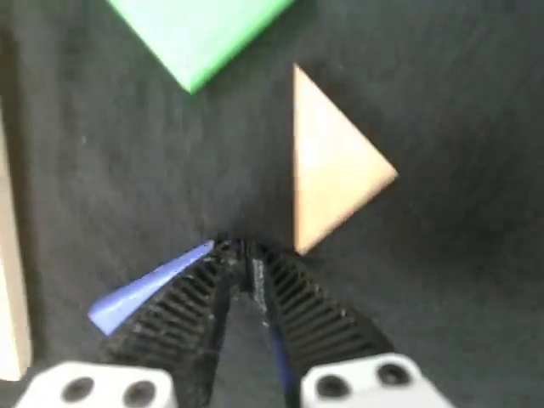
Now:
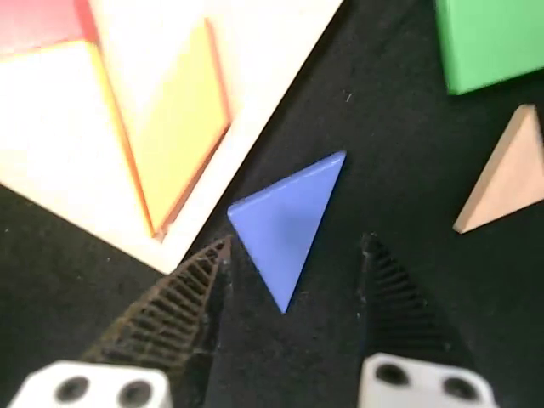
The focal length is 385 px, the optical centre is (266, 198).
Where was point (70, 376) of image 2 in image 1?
on the gripper
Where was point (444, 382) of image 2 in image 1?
on the gripper
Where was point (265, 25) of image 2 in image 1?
out of view
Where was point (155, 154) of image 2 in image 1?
out of view
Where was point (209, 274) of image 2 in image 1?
on the gripper
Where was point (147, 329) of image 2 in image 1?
on the gripper
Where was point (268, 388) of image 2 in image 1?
out of view
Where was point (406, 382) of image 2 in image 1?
on the gripper
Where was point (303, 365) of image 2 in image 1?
out of view
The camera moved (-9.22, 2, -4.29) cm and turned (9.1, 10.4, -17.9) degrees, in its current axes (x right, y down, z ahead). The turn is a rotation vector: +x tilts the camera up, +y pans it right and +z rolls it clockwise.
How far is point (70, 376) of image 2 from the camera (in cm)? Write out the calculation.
In image 1: it moves with the camera, so can't triangulate
Depth ≈ 7.5 cm
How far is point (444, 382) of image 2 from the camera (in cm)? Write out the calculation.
In image 1: it moves with the camera, so can't triangulate
Depth ≈ 7.3 cm
